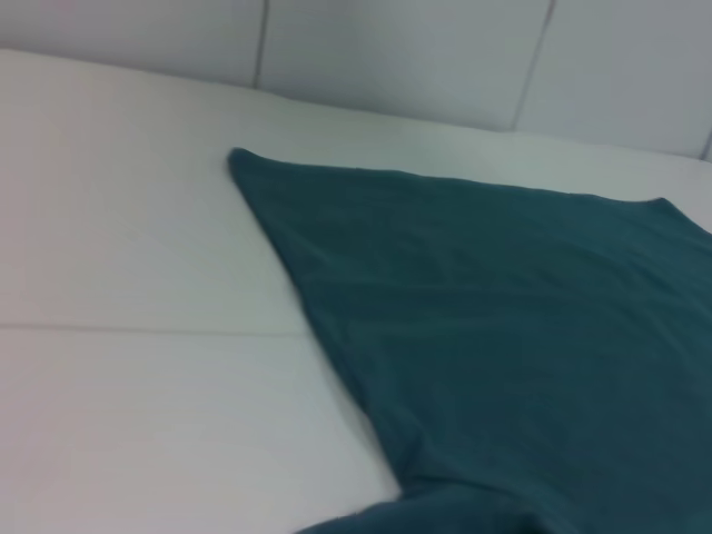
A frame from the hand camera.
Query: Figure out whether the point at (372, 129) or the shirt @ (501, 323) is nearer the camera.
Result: the shirt @ (501, 323)
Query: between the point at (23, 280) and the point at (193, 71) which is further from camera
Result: the point at (193, 71)
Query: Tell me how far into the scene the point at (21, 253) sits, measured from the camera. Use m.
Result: 0.406 m
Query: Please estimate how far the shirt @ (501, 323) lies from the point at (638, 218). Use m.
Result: 0.361 m
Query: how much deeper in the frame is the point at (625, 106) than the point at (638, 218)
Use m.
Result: 0.327 m
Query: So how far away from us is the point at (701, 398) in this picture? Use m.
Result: 0.425 m
